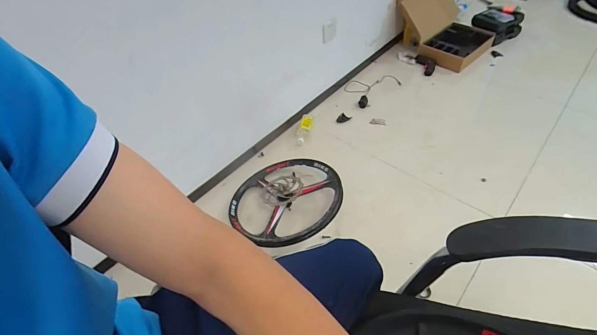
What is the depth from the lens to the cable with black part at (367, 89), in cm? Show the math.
Edges: (358, 106), (399, 80)
True span parallel to the image plane ≈ 26.2 cm
Span in pixels = sqrt((399 - 358)^2 + (106 - 80)^2) = 49 px
Focal length ≈ 310 px
Depth = focal length * true span / span in pixels = 310 * 26.2 / 49 = 165.8 cm
